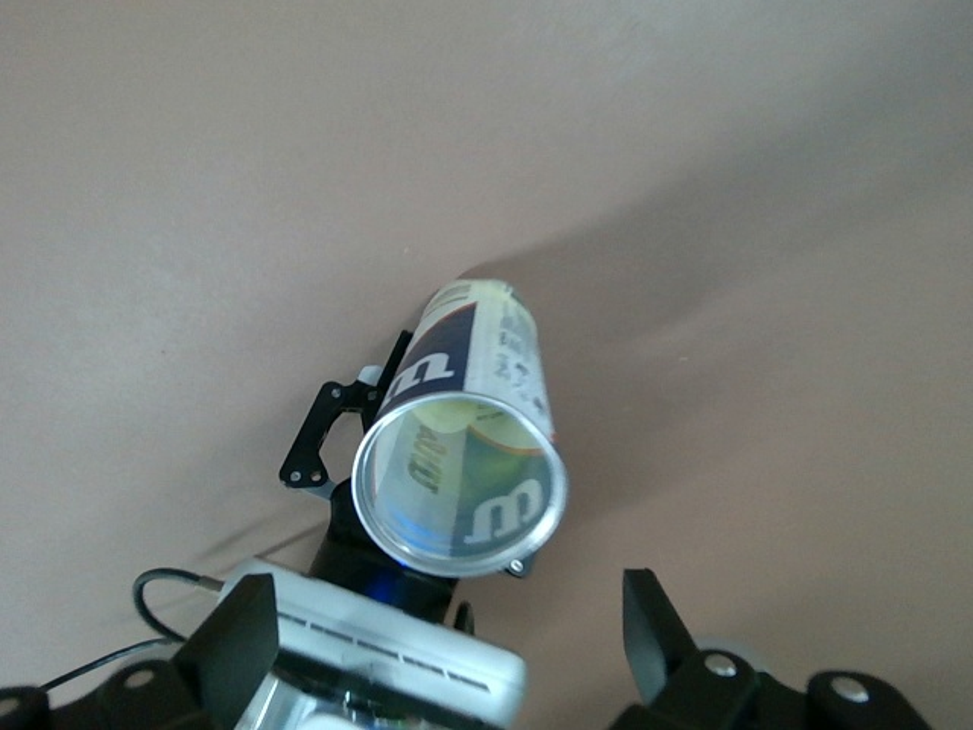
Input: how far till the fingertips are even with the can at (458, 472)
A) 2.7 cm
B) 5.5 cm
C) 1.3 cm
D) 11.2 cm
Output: D) 11.2 cm
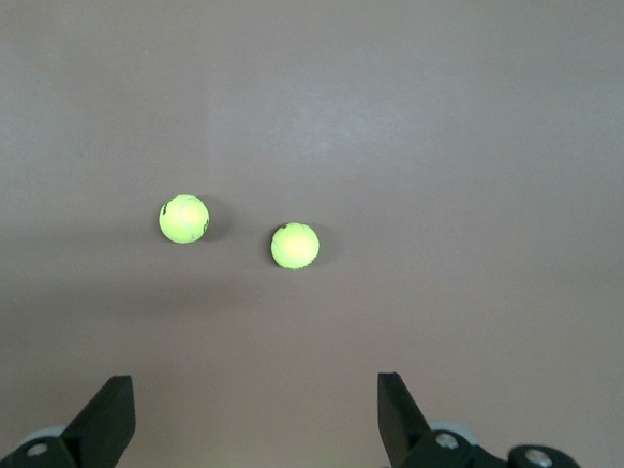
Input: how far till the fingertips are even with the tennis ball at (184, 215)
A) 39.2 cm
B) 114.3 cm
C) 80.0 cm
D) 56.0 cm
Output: A) 39.2 cm
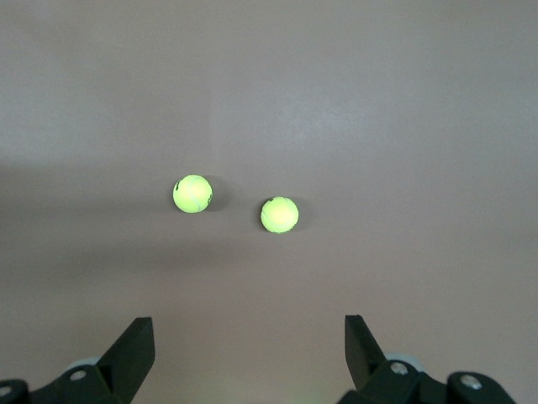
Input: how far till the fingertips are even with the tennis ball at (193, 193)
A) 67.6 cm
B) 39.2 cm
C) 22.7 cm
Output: B) 39.2 cm
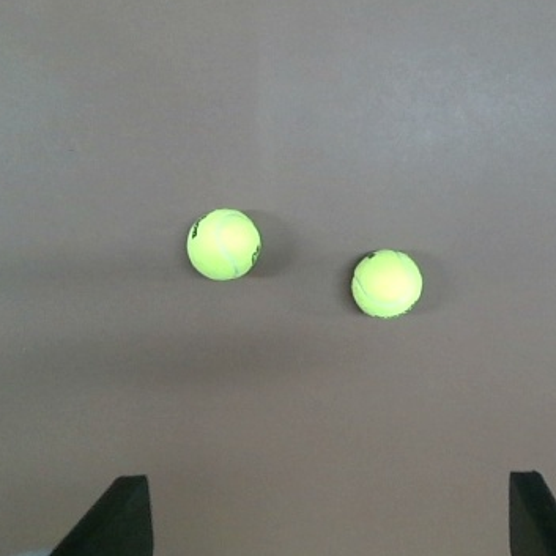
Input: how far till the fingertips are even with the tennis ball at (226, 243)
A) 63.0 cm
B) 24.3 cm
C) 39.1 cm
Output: C) 39.1 cm
